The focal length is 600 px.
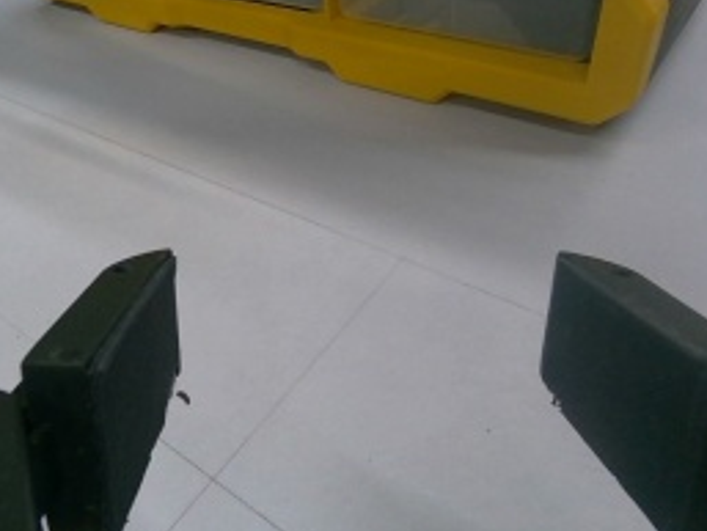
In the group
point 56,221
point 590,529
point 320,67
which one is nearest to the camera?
point 590,529

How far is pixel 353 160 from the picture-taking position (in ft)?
0.808

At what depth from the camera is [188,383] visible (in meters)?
0.176

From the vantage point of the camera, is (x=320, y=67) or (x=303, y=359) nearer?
(x=303, y=359)

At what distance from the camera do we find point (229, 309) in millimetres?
195

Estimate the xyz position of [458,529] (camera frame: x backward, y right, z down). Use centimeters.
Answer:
(-14.3, 2.4, 6.2)

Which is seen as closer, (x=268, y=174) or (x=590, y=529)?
(x=590, y=529)

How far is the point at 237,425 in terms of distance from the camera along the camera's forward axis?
165 mm

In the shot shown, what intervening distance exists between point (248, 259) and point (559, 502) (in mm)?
123

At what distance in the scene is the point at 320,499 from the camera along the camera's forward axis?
0.490 feet

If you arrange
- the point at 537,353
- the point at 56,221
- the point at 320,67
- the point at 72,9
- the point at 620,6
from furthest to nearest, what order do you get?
the point at 72,9, the point at 320,67, the point at 56,221, the point at 620,6, the point at 537,353

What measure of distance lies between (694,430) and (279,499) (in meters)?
0.105

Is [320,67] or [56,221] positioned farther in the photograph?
[320,67]

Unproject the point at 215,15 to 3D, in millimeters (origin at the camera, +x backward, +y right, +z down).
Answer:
(-315, -74, -134)

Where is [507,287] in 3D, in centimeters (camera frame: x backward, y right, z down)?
(-19.4, 4.8, 0.7)

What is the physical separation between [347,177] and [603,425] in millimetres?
165

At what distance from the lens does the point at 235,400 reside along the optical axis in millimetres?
171

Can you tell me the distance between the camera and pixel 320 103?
0.917 ft

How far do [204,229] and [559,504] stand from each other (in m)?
0.149

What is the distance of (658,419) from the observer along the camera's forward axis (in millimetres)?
78

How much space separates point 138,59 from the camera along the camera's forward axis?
12.99 inches

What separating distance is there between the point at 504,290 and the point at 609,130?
9.7 cm

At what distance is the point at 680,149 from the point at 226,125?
18.7 centimetres
